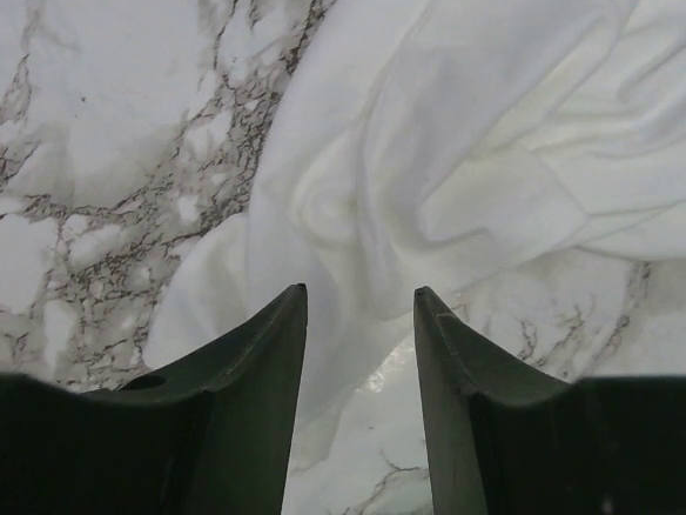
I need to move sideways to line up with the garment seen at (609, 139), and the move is 125 millimetres right.
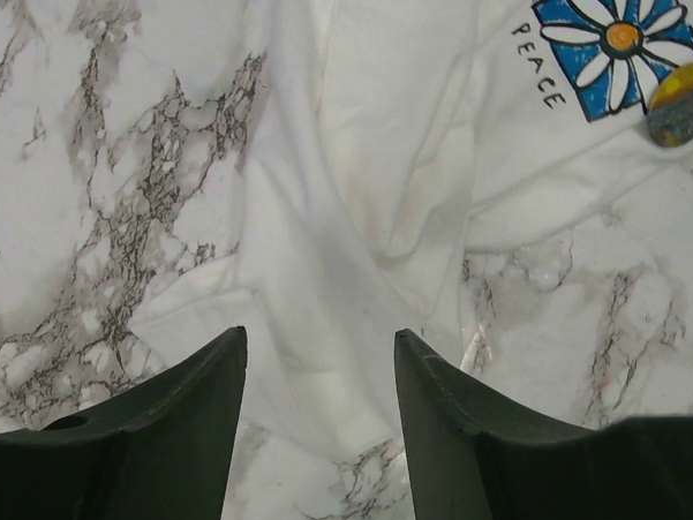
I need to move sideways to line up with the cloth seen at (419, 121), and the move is 51 millimetres right.
